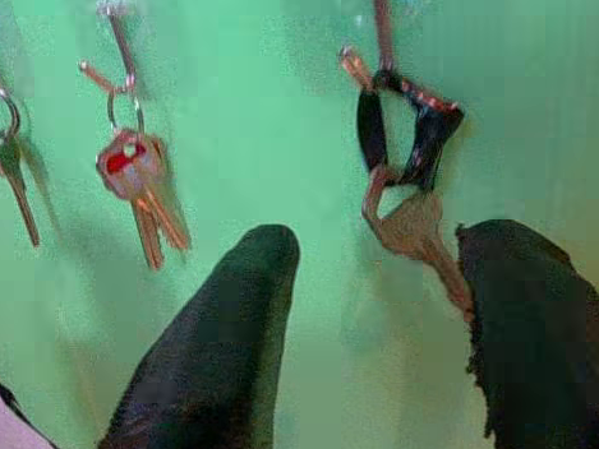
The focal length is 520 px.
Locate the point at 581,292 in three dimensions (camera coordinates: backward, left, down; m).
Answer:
(-0.073, -0.041, 0.010)

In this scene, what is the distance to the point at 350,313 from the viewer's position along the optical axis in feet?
0.522

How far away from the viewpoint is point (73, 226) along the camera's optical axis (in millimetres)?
245

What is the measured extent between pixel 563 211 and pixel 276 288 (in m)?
0.068

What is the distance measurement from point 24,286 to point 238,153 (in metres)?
0.212

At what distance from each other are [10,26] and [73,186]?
2.64 inches

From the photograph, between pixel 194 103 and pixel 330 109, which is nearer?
pixel 330 109

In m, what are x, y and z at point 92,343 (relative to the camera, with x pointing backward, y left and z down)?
(-0.291, 0.110, 0.063)

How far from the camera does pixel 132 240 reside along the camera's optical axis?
0.220m

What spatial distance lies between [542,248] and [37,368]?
1.189ft

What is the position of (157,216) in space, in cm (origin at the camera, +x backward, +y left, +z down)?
(-18.3, 4.8, -0.3)

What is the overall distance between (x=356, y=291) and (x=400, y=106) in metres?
0.060

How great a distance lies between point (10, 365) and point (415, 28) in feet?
1.320

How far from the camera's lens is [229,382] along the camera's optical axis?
6.4 cm

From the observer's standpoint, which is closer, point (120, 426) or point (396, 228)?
point (120, 426)

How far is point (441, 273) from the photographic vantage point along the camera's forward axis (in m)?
0.128

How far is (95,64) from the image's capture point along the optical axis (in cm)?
18.4

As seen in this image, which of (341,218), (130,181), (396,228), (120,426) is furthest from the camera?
(130,181)

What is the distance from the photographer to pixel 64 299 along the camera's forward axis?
287mm

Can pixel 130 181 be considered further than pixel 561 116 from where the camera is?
Yes

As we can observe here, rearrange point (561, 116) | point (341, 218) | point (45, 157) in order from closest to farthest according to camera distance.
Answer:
point (561, 116) < point (341, 218) < point (45, 157)

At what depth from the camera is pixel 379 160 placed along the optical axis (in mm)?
123

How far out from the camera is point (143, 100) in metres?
0.177
